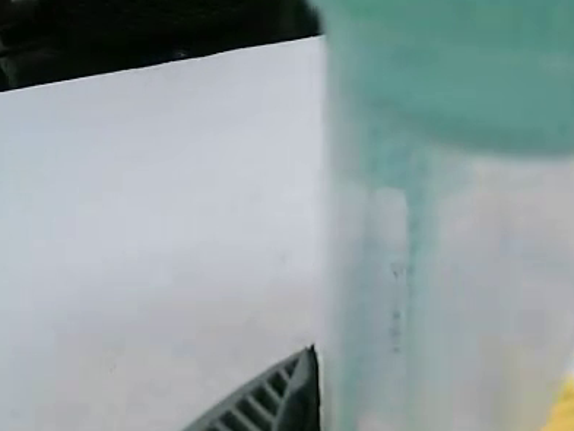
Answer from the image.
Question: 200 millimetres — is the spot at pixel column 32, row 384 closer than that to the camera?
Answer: no

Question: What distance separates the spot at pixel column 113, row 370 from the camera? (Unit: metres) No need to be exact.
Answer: 0.29

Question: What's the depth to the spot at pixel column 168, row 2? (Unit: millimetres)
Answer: 752

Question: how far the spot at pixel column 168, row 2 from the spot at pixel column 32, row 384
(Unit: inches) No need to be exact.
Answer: 22

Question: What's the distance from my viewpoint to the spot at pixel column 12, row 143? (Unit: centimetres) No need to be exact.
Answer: 42

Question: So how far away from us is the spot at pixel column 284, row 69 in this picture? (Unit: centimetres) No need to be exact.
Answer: 45

